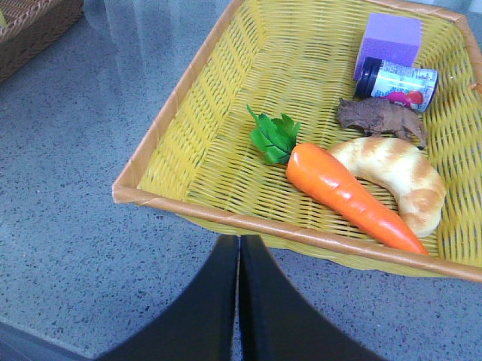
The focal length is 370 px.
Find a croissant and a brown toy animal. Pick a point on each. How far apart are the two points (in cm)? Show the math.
Croissant: at (392, 163), depth ≈ 32.2 cm
Brown toy animal: at (373, 114), depth ≈ 38.0 cm
Gap across the image ≈ 5.1 cm
Depth gap = 38.0 - 32.2 = 5.8 cm
Straight-line distance = √(gap across the image² + depth gap²) = √(5.1² + 5.8²) = 7.7 cm
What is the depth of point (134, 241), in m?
0.31
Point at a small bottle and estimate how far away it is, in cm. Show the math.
Location: (409, 86)
Edge pixels: (392, 102), (401, 66)
Apparent size = √((401 - 392)² + (102 - 66)²) = 37 px
Real size ≈ 4.0 cm
Distance from the camera = focal length × real size / apparent size = 370 × 4.0 / 37 = 40.0 cm
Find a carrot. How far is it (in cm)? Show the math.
Location: (315, 172)
Edge pixels: (318, 201), (347, 169)
Apparent size = √((347 - 318)² + (201 - 169)²) = 43 px
Real size ≈ 3.6 cm
Distance from the camera = focal length × real size / apparent size = 370 × 3.6 / 43 = 31.0 cm
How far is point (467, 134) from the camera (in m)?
0.35
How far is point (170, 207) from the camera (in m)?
0.24
